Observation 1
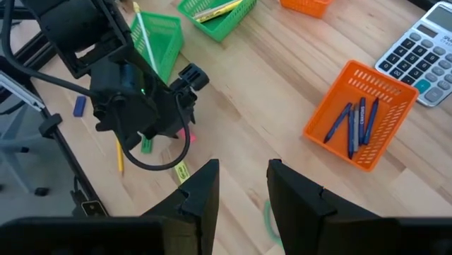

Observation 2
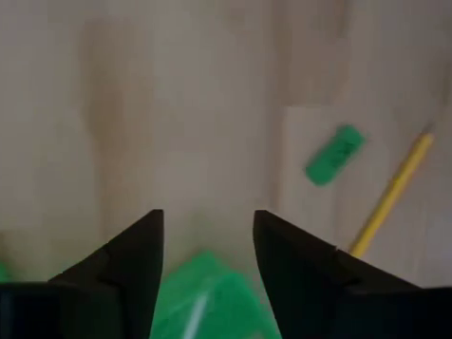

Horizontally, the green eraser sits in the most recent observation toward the right.
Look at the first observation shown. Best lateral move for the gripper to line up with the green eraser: left.
